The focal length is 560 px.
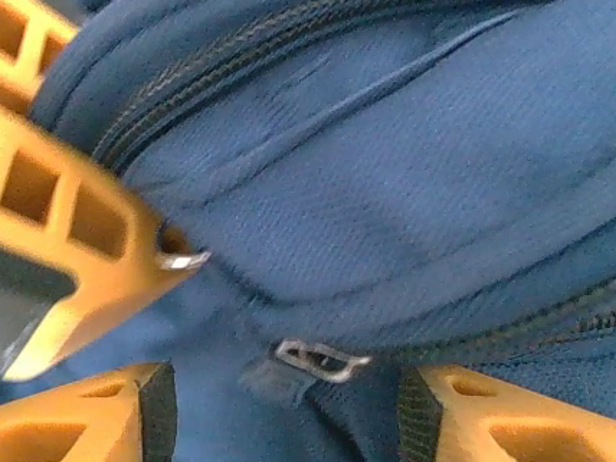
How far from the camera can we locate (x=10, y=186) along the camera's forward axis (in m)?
0.071

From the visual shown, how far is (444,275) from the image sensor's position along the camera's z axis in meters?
0.071

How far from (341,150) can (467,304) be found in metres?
0.025

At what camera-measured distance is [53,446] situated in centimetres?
7.4

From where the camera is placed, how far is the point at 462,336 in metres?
0.078

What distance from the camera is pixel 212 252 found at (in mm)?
78

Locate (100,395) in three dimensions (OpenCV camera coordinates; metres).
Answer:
(-0.030, 0.023, 0.081)

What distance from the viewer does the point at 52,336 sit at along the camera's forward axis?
0.074m

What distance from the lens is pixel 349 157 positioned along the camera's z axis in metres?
0.072

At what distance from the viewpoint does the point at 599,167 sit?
69 mm

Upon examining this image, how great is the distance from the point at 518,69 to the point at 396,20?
0.064 feet

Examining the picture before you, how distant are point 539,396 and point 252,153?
51 mm

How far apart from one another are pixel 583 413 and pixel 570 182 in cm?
3.0

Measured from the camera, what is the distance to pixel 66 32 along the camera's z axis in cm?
8.0

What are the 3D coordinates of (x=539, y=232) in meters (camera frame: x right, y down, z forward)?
(0.028, 0.000, 0.070)

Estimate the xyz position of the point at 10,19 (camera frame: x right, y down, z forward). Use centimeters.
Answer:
(-4.2, -3.0, 7.6)

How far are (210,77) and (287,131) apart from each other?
0.015 m

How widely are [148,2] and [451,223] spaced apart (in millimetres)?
49
